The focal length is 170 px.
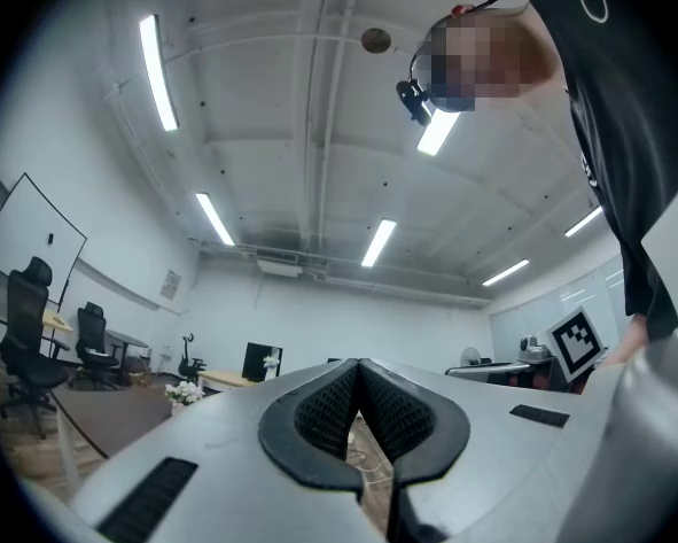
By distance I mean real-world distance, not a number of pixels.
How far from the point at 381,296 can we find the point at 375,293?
17.4cm

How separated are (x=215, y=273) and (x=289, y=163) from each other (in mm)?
3473

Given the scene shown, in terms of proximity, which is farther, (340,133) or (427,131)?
(340,133)

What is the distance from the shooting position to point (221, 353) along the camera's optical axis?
3.342m

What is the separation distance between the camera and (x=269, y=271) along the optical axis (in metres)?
4.088

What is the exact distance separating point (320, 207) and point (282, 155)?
1.028 metres

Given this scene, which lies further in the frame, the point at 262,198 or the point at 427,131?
the point at 262,198

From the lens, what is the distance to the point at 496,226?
289.1 centimetres

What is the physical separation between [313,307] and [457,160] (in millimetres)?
4012

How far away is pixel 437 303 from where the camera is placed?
4452 mm

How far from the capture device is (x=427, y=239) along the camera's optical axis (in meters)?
3.627

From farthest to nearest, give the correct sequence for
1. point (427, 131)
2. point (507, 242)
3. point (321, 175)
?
point (507, 242) > point (321, 175) > point (427, 131)

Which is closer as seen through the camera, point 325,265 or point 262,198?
point 262,198

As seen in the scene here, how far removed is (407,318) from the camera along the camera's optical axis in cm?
418.1

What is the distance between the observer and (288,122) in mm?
1787

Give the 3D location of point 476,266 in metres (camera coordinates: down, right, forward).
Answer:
(-0.148, 3.989, 4.178)

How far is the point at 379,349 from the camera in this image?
378.7cm

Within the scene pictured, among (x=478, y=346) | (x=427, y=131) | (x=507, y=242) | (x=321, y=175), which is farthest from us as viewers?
(x=478, y=346)

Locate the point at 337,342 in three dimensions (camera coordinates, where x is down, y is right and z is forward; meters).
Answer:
(1.618, -0.040, 3.774)

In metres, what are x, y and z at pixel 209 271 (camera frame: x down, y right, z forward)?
(-0.010, -3.446, 4.094)

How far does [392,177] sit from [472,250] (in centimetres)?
301.8

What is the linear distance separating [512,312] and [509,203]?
10.054ft

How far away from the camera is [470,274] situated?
455.3cm
